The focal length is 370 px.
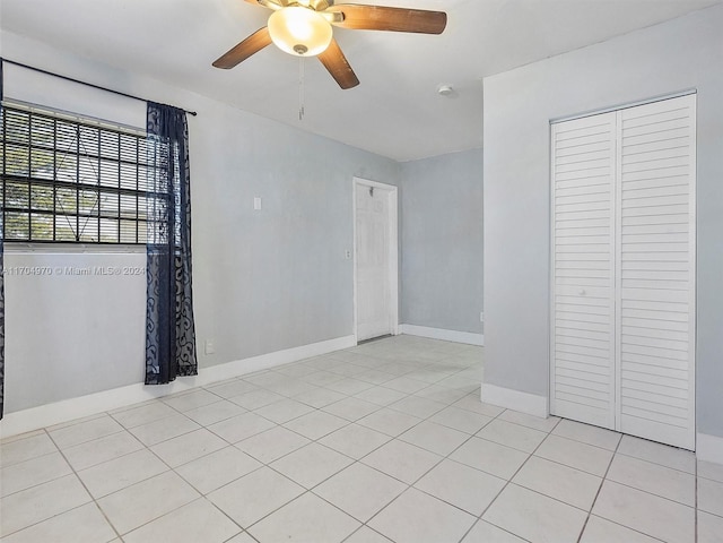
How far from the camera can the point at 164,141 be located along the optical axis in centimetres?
296

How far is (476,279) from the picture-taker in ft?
16.1

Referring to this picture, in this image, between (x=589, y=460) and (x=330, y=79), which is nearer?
(x=589, y=460)

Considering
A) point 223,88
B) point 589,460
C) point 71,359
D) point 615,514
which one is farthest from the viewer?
point 223,88

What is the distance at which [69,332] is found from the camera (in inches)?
101

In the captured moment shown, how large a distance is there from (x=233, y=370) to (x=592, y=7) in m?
3.74

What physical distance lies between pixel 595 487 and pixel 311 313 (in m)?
3.02

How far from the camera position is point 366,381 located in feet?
11.1

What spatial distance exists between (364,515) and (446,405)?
4.53 feet

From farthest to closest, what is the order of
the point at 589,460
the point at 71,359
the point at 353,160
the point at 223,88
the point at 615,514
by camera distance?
the point at 353,160, the point at 223,88, the point at 71,359, the point at 589,460, the point at 615,514

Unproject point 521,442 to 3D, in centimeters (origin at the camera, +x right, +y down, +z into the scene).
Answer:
(98, 104, 227)

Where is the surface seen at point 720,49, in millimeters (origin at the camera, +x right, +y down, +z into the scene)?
(1978, -1224, 2049)

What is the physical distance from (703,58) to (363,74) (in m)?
2.05

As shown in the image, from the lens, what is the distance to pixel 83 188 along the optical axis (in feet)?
8.57

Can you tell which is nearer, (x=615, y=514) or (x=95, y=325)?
(x=615, y=514)

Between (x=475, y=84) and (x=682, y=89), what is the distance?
52.3 inches

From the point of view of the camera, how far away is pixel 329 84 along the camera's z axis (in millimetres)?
2961

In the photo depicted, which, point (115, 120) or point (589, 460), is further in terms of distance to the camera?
point (115, 120)

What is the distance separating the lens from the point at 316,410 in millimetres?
2748

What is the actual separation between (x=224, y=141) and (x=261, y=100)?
0.51m

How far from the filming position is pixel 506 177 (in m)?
2.79

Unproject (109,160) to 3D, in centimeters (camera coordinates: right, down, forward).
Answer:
(-186, -82, 274)

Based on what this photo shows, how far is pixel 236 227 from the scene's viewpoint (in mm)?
3529
